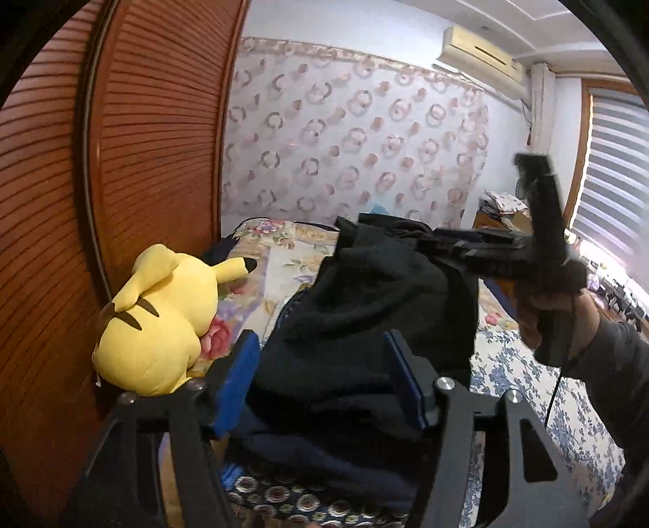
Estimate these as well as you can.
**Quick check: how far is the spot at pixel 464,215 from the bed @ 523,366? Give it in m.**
2.13 meters

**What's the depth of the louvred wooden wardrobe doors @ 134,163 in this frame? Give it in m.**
0.41 meters

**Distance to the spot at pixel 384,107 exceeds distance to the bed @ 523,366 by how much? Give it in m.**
1.29 meters

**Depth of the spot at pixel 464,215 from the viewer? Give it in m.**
2.05 meters

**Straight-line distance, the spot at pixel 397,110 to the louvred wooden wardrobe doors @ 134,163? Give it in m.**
1.88 meters

